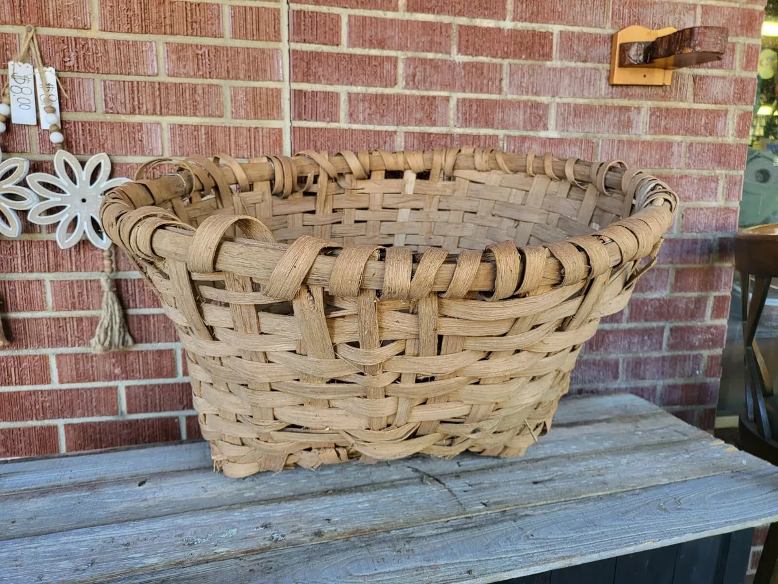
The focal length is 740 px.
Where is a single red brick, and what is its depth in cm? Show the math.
Position in the image: (108, 139)
Opposite edges: (38, 137), (161, 139)
Apparent span = √((161 - 38)² + (139 - 137)²) = 123 px
Actual span ≈ 20.6 cm
Depth = focal length · actual span / apparent span = 740 · 20.6 / 123 = 123.9 cm
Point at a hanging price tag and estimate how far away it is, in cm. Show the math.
Position in the image: (22, 93)
Opposite edges: (17, 61), (26, 124)
Apparent span = √((26 - 17)² + (124 - 61)²) = 64 px
Actual span ≈ 10.4 cm
Depth = focal length · actual span / apparent span = 740 · 10.4 / 64 = 120.2 cm
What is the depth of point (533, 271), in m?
0.798
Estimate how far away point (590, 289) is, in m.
0.880
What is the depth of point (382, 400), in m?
0.871
